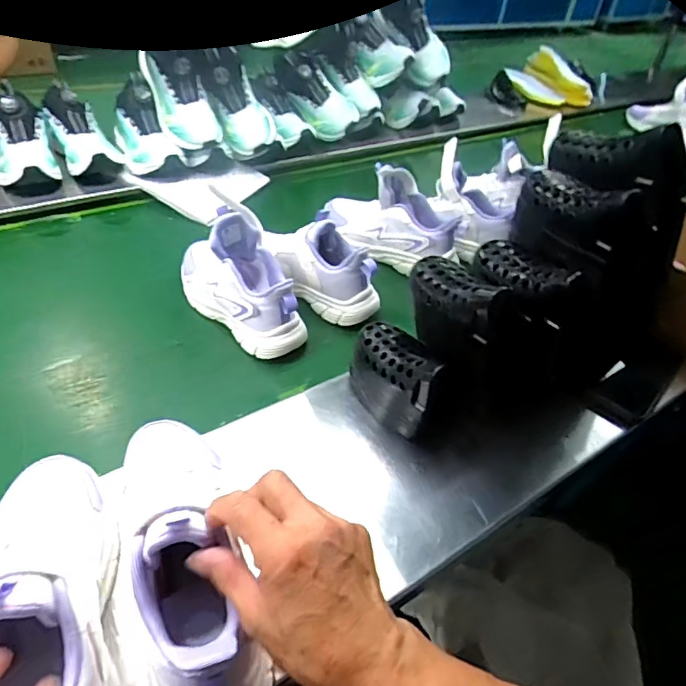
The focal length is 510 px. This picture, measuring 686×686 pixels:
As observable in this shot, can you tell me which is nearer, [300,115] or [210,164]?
[210,164]

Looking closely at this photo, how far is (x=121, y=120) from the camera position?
89.8cm

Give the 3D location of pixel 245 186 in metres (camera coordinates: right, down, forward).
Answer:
(-0.182, -0.294, 0.949)

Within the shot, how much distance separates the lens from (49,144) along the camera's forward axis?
2.816 ft

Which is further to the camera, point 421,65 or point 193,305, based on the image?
point 421,65

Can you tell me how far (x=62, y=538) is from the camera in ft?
1.27

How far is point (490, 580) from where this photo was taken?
0.99 meters

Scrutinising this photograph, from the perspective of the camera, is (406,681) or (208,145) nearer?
(406,681)

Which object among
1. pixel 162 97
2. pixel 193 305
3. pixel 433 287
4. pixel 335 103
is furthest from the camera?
pixel 335 103

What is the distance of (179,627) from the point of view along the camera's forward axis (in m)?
0.36

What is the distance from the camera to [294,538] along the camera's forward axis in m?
0.28

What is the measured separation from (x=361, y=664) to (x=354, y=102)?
3.443 ft

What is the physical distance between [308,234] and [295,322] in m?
0.12

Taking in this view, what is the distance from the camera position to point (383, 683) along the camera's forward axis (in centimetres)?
27.1

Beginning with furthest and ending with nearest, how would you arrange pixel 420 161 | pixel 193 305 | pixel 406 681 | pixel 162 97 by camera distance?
pixel 420 161 → pixel 162 97 → pixel 193 305 → pixel 406 681

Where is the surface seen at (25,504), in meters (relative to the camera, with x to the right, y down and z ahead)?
(-0.251, 0.128, 0.401)

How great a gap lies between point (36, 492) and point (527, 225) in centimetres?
54.6

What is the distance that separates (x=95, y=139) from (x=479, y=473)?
2.718 feet

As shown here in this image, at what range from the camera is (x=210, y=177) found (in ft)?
3.03

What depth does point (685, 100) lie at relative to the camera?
4.263ft

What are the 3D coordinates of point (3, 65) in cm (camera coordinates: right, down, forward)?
(-78.8, -64.3, 117.7)

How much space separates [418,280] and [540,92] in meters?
1.24

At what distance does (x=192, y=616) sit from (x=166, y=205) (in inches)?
28.13
